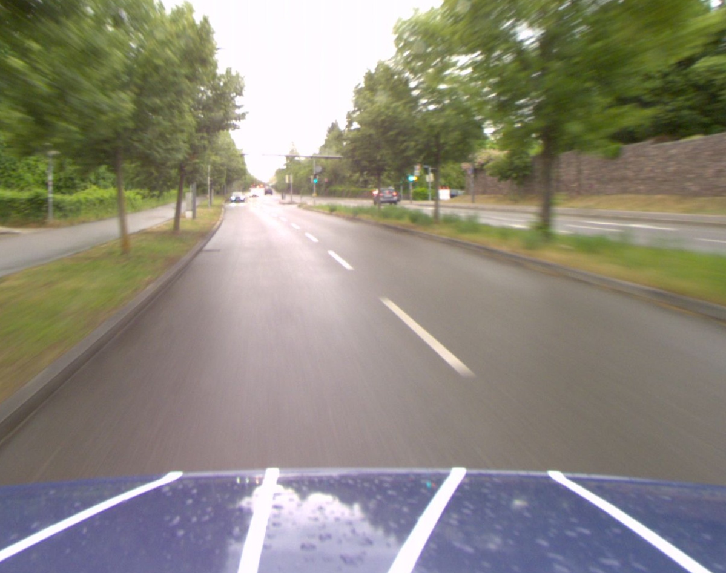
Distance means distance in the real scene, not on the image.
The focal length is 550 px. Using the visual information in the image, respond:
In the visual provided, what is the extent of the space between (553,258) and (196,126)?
1073cm

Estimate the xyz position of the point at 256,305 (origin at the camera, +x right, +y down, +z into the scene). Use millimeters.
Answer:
(-1620, 275, 8046)

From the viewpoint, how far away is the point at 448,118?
17.5m

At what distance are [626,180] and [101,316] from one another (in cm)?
3219

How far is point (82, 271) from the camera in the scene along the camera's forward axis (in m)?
10.0

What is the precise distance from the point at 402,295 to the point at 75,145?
6288mm

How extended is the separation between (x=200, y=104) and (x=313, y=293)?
10.8m

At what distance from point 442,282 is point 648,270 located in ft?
10.6

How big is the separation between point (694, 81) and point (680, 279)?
27.8 m

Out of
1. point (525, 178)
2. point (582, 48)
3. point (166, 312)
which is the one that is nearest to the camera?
point (166, 312)

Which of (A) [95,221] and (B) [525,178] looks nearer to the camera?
(A) [95,221]

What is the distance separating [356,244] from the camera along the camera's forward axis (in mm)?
16252

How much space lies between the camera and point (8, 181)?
1237 inches

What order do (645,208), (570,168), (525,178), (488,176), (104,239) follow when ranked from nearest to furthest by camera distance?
(104,239), (645,208), (570,168), (525,178), (488,176)

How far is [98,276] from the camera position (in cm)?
968

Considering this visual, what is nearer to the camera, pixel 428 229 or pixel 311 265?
pixel 311 265

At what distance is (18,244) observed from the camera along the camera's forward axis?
553 inches

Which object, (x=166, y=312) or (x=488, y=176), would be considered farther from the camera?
(x=488, y=176)

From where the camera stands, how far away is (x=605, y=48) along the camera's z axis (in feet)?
35.7

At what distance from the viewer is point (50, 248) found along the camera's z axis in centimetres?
1370

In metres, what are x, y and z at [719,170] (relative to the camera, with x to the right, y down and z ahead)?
(15.59, -5.45, 27.25)

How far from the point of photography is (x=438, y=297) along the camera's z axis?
342 inches

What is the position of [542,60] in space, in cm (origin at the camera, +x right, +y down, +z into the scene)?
(396, -515, 1267)
